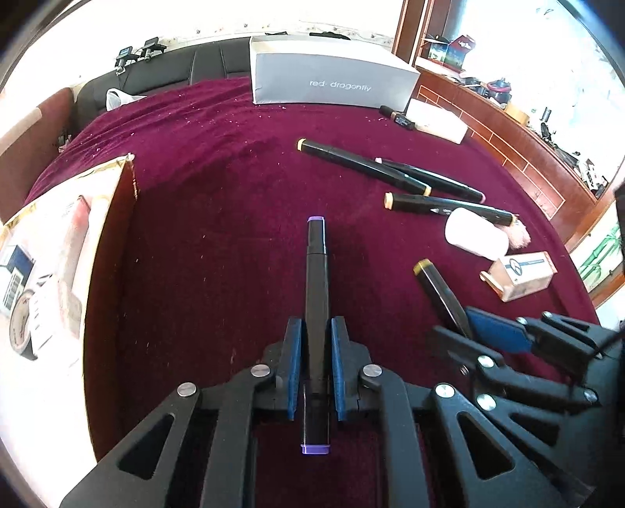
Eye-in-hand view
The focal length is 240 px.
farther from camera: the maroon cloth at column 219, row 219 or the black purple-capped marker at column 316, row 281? The maroon cloth.
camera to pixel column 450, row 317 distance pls 13.3 centimeters.
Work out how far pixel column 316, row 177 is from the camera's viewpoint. 21.4 centimeters.
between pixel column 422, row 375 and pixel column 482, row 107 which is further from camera Pixel column 482, row 107.
